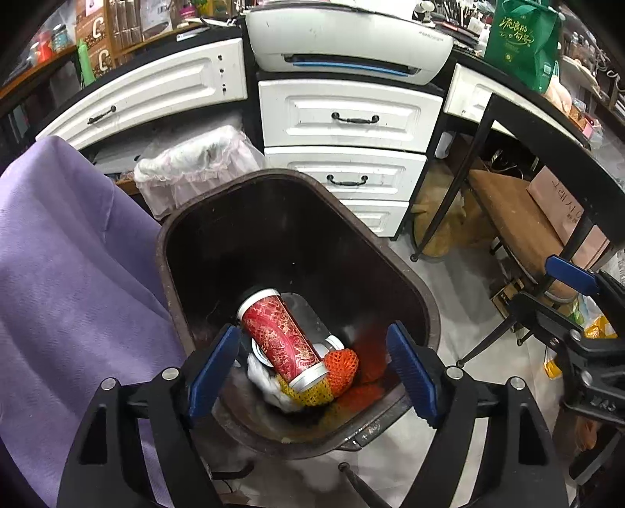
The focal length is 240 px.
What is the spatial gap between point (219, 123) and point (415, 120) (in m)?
0.48

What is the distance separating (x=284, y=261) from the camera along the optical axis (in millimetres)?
429

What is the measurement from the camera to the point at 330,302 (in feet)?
1.32

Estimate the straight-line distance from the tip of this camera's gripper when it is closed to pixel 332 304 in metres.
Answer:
0.27

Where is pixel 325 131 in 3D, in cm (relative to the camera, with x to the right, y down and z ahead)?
(2.9, -30.6, 50.6)

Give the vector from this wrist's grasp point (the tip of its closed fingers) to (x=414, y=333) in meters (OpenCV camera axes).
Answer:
(0.097, 0.033, 0.079)

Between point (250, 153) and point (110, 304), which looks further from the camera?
point (250, 153)

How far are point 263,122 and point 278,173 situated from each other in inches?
10.93

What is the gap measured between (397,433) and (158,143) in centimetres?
111.1

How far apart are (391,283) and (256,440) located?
7.41 inches

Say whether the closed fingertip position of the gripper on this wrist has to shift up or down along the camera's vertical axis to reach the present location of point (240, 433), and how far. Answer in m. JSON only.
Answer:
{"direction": "down", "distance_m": 0.086}

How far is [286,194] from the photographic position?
1.029 feet

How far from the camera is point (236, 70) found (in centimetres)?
35.2

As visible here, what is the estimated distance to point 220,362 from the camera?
0.09 m

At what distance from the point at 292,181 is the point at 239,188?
7.0 centimetres

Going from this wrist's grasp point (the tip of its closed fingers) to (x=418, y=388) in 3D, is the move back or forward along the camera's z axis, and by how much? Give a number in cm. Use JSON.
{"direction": "back", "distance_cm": 5.8}

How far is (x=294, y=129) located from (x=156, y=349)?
0.52 metres

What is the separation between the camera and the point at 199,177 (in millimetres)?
530

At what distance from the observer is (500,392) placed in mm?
57

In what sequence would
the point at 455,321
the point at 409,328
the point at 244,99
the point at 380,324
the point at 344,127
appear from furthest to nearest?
the point at 455,321 → the point at 344,127 → the point at 244,99 → the point at 380,324 → the point at 409,328

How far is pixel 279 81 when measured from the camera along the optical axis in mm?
390

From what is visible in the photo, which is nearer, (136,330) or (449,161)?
(136,330)

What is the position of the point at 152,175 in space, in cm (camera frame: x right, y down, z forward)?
(-42.5, -23.0, 50.1)

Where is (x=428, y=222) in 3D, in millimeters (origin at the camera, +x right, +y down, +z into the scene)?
(402, -137, 764)

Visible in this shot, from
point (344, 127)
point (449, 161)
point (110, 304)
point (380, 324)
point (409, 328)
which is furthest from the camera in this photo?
point (449, 161)

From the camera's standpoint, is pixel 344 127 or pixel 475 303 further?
pixel 475 303

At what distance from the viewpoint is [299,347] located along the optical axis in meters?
0.33
